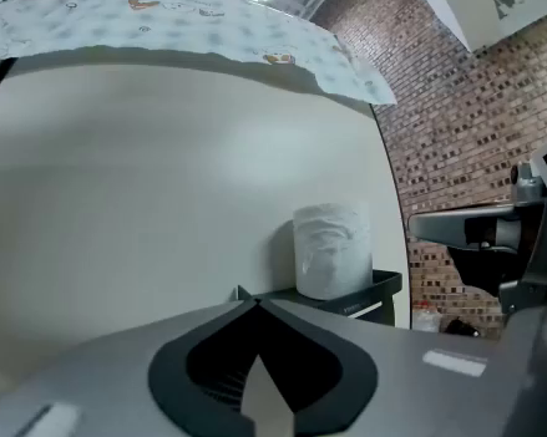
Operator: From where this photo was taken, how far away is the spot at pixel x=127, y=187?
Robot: 18.4cm
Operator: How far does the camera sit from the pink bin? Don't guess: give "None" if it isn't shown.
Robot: None
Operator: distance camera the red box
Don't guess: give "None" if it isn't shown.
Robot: None
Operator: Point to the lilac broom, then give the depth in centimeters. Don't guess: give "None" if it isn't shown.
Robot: None
